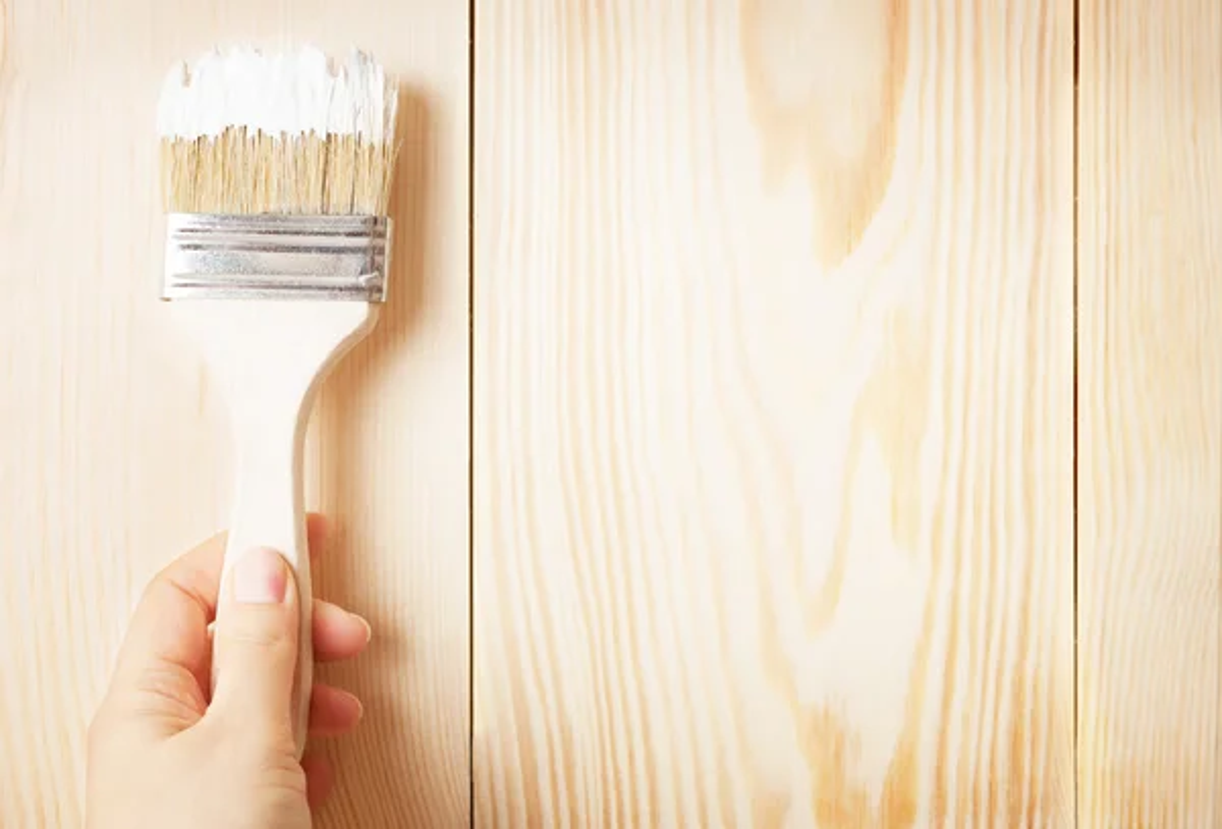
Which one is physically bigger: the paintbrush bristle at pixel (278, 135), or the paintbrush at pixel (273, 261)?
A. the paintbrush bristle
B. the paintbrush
B
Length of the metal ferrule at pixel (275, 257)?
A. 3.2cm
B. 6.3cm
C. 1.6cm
B
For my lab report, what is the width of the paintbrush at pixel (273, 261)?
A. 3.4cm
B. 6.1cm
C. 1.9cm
B
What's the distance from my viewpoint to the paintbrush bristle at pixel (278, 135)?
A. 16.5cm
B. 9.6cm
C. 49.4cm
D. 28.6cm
C
